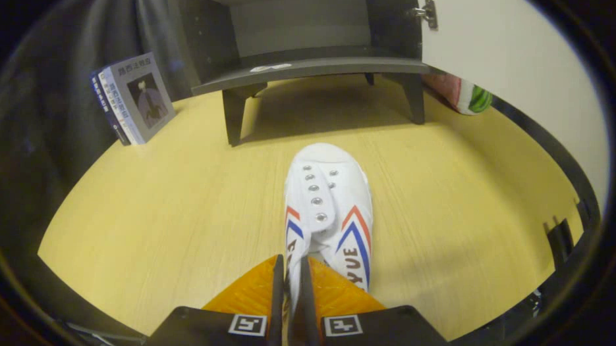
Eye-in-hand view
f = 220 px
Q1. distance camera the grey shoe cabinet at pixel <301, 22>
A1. 40.1 centimeters.

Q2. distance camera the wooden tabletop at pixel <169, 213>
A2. 24.5 centimeters.

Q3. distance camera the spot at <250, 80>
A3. 25.0 centimeters.

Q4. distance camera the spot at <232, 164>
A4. 31.2 centimeters.

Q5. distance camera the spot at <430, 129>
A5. 33.6 centimeters.

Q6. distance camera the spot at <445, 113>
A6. 38.4 centimeters.

